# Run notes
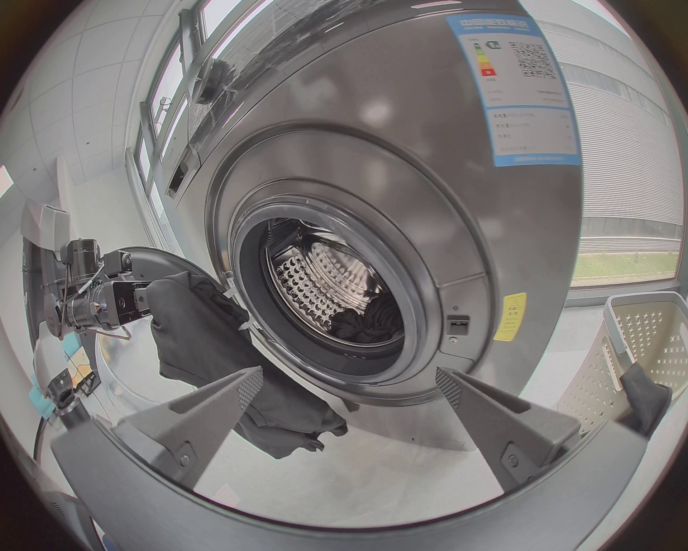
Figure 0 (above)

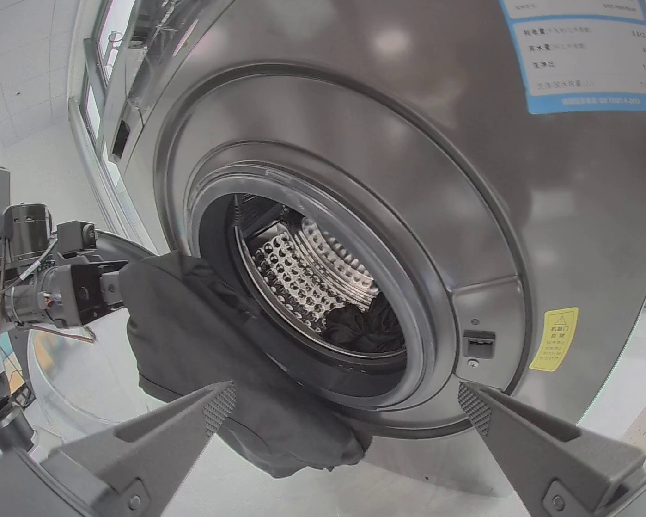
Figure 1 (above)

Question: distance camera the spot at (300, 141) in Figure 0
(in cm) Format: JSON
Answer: {"answer_cm": 13.5}

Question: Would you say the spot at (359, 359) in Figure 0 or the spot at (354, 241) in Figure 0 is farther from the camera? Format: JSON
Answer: {"answer": "spot at (359, 359) in Figure 0"}

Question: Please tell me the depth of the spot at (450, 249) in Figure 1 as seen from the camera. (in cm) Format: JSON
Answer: {"answer_cm": 11.9}

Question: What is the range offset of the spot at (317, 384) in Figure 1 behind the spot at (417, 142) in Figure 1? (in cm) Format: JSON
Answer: {"answer_cm": 23.0}

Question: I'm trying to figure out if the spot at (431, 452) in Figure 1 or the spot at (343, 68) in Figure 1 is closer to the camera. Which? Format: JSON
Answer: {"answer": "spot at (343, 68) in Figure 1"}

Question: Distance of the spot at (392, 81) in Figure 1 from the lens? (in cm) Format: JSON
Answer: {"answer_cm": 8.6}

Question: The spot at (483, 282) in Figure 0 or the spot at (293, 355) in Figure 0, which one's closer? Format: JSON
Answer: {"answer": "spot at (483, 282) in Figure 0"}

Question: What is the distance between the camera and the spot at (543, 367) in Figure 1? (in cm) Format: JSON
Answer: {"answer_cm": 10.7}

